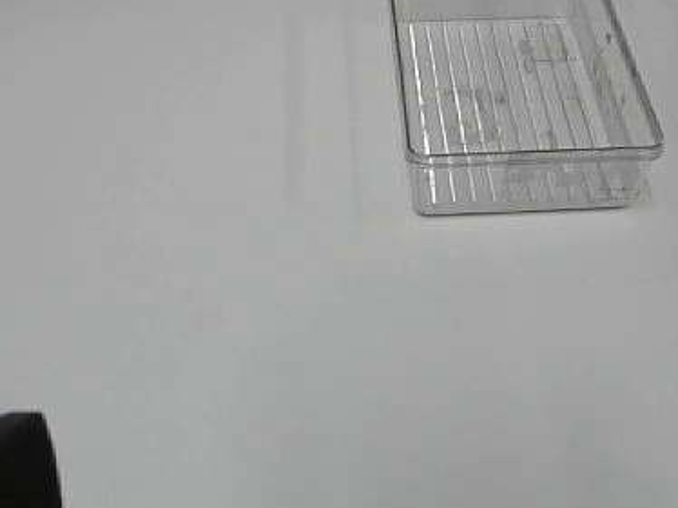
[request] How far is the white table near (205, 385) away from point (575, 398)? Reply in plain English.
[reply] The white table near (205, 385) and point (575, 398) are 0.169 m apart.
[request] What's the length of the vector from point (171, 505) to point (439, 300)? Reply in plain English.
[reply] The straight-line distance between point (171, 505) and point (439, 300) is 0.156 m.
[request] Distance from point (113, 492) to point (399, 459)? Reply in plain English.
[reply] Measured in 3D, the distance from point (399, 459) to point (113, 492) is 0.120 m.
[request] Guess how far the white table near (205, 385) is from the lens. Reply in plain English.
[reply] The camera sees the white table near (205, 385) at a depth of 0.416 m.
